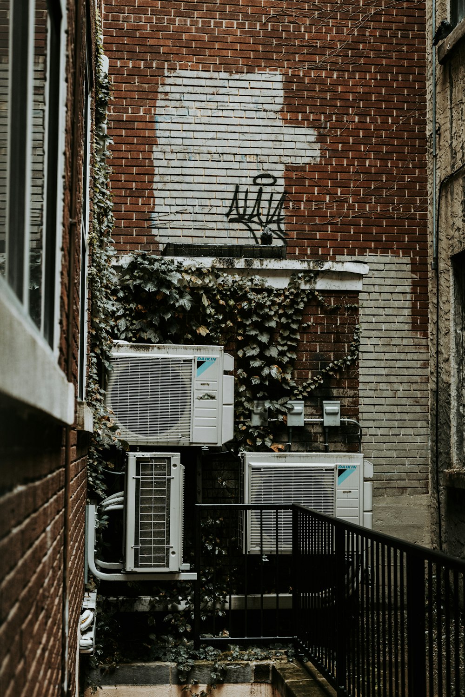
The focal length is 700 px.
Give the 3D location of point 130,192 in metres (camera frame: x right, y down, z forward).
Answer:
(-1.14, -1.74, 7.78)

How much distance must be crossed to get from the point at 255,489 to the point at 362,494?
3.20 feet

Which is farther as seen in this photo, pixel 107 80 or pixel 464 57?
pixel 464 57

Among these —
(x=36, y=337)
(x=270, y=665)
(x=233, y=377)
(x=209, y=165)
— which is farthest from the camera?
(x=209, y=165)

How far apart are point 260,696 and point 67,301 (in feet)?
13.2

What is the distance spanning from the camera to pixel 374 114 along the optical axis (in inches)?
318

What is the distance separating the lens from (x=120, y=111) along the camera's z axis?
7.83 metres

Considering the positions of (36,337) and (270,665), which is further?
(270,665)

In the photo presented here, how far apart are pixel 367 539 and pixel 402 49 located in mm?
6469

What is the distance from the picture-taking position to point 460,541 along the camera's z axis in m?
7.05

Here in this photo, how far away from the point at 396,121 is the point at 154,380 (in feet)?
14.5

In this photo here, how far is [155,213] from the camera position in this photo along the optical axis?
25.7 ft

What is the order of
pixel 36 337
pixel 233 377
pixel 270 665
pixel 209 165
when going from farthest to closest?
pixel 209 165 > pixel 233 377 > pixel 270 665 > pixel 36 337

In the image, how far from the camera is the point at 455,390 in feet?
24.4

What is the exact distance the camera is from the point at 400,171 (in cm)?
807

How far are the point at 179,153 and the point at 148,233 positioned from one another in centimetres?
98

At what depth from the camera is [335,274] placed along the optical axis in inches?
272

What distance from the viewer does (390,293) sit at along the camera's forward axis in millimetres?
7945

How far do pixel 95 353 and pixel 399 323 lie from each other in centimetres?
374

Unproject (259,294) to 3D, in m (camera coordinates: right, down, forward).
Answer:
(0.27, -0.54, 6.90)

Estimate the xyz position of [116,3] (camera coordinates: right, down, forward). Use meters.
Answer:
(-1.32, -3.90, 7.87)

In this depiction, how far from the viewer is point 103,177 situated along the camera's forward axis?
5.66 m

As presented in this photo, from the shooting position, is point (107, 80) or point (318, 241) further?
point (318, 241)
